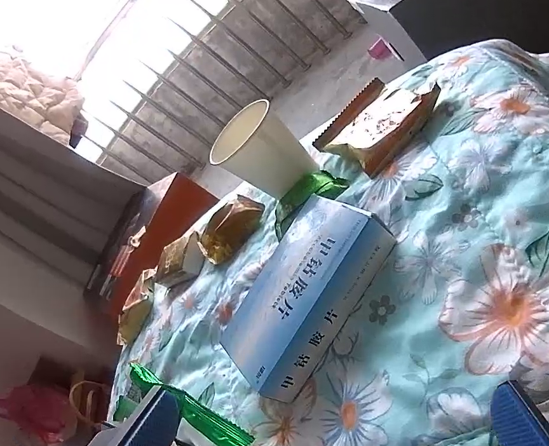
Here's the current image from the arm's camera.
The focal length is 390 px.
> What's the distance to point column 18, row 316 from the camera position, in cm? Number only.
114.0
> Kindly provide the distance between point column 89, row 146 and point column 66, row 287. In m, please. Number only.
1.282
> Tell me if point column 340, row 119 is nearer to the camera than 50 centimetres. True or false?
True
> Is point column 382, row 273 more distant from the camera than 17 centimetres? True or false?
True
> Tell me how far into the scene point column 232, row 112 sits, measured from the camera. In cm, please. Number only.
234.1
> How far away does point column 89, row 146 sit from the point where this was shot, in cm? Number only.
234.0
